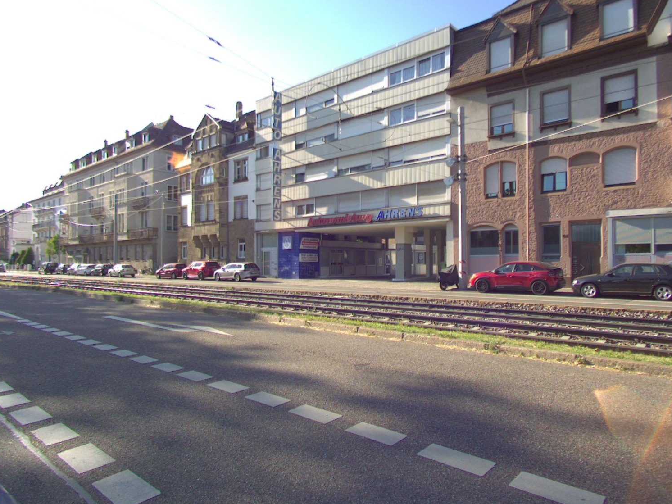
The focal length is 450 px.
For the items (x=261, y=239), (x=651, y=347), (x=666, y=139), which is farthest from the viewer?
(x=261, y=239)

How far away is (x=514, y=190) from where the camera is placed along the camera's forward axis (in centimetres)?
3115

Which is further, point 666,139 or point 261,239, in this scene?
point 261,239

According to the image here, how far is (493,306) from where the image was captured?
47.5 feet

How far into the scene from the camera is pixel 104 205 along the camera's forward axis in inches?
2538

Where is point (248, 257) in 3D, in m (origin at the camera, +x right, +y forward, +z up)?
(-8.21, 42.02, -0.51)

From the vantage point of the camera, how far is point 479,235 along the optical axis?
95.9 feet

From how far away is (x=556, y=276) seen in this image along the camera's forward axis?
65.8 feet

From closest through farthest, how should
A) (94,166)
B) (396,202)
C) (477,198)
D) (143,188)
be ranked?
(477,198) < (396,202) < (143,188) < (94,166)

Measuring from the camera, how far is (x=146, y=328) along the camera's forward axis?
9405 millimetres

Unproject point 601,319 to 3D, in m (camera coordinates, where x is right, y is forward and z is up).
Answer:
(6.89, 11.70, -1.70)

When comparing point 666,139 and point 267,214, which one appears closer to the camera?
point 666,139

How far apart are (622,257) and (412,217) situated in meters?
12.2

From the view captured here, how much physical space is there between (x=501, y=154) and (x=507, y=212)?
3.30m

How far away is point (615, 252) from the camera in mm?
22285

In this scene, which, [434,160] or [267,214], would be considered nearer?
[434,160]

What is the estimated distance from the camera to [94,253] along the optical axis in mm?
67095

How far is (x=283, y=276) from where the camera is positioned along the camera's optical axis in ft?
127

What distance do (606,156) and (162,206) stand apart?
48489mm

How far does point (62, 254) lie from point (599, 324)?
8834 cm

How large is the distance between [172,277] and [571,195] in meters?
34.0

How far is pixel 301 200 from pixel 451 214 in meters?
13.5

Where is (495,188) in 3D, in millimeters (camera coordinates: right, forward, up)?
(9408, 26512, 3614)
